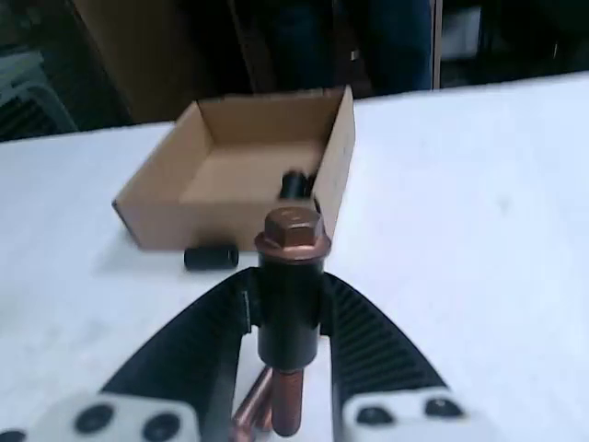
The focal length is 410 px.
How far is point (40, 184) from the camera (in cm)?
43.5
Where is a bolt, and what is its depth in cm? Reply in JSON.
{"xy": [287, 384], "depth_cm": 14.2}
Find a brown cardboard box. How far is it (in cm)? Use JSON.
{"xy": [207, 188], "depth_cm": 38.4}
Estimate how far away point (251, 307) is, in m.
0.128
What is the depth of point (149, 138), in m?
0.469
